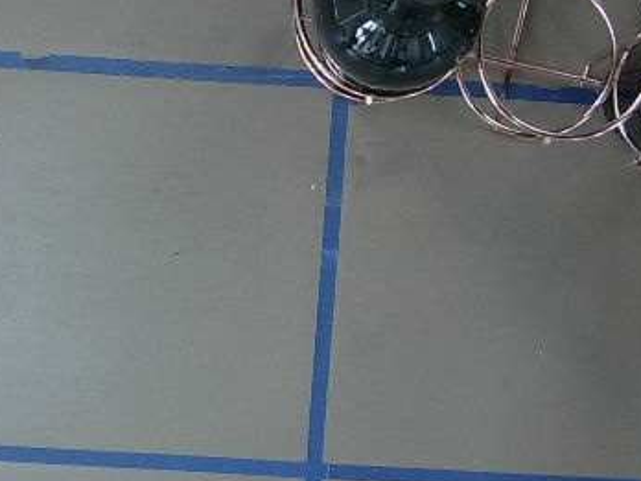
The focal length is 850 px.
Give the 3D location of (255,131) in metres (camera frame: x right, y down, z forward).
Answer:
(-0.039, -0.065, 0.506)

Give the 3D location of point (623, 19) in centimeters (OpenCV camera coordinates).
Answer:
(18.1, -13.2, 50.1)

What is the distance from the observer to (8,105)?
0.50m

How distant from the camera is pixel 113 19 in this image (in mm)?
495

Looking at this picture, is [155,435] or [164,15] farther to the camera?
[155,435]

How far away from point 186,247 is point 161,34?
0.13 m

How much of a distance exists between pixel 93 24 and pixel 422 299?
0.842 feet

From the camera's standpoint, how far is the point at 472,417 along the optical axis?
1.751 feet

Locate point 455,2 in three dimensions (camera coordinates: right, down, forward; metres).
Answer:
(0.052, -0.092, 0.323)

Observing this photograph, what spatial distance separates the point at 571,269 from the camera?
521 millimetres

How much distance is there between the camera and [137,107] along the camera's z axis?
50.3 cm

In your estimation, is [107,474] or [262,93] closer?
[262,93]

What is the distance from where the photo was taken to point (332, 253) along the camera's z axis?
0.52 metres

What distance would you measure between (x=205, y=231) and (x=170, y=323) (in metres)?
0.06

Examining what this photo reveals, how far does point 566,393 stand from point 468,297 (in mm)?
86

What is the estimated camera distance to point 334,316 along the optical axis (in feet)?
1.72

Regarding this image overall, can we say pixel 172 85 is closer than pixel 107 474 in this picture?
Yes

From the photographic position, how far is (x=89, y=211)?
511 mm

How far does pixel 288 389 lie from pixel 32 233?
0.18 meters

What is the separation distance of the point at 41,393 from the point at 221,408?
11.0 cm

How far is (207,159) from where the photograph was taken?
0.51 metres
